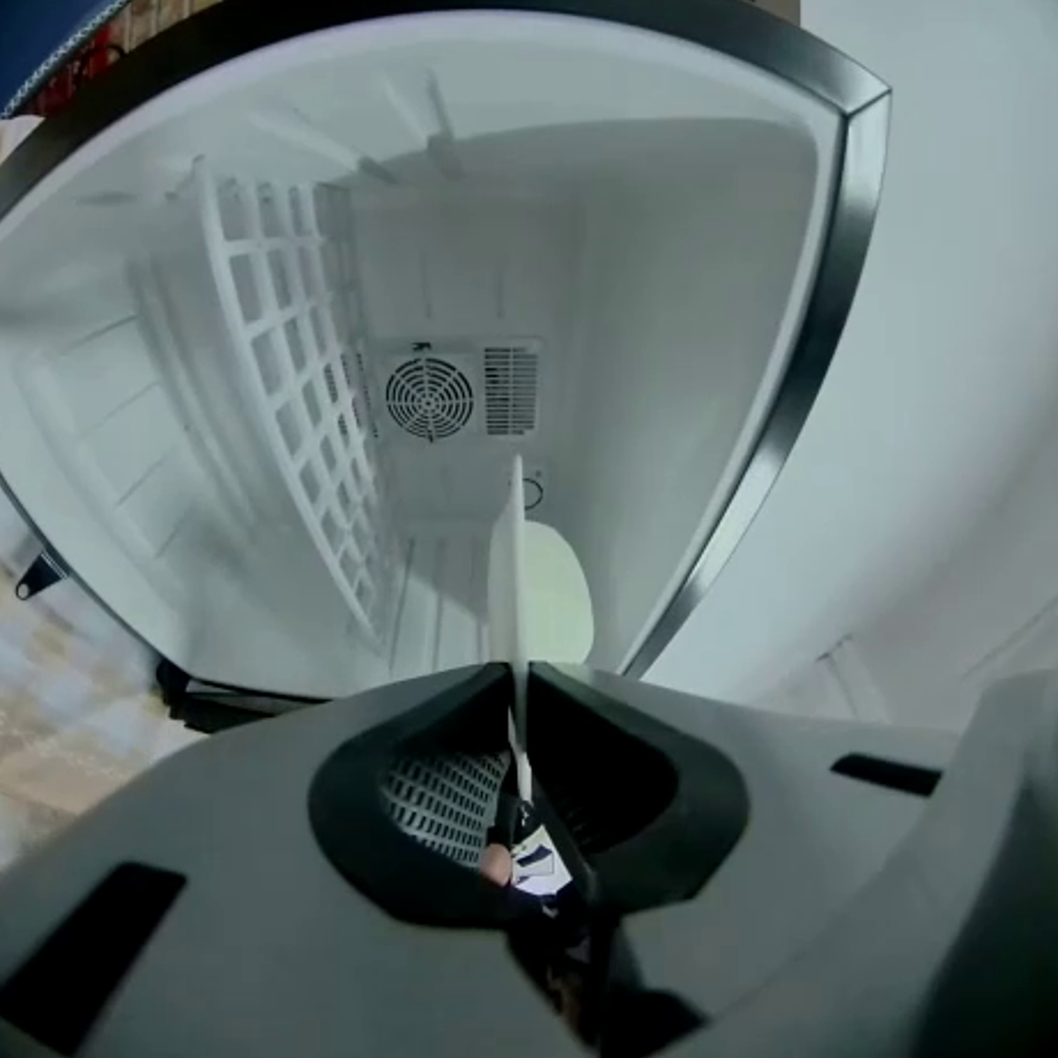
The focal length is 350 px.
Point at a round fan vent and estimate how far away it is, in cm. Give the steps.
Pixel: (428, 394)
Edge pixels: (387, 399), (472, 399)
Size in the image = 472 - 387 = 85 px
Actual size ≈ 7.8 cm
Distance from the camera = focal length · actual size / size in the image = 350 · 7.8 / 85 = 32.1 cm
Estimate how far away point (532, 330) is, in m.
0.28
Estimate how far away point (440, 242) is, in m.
0.23
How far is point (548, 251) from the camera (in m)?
0.23
